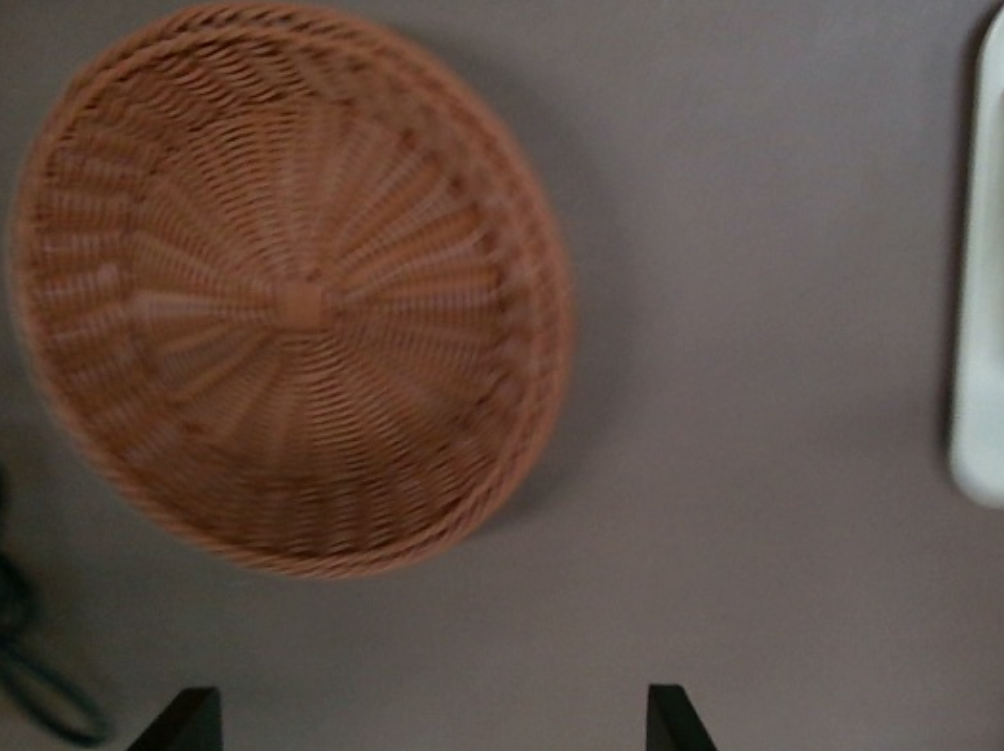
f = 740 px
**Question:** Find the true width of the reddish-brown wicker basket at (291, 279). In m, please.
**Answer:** 0.288 m

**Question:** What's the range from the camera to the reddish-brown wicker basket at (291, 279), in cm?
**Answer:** 41.4 cm

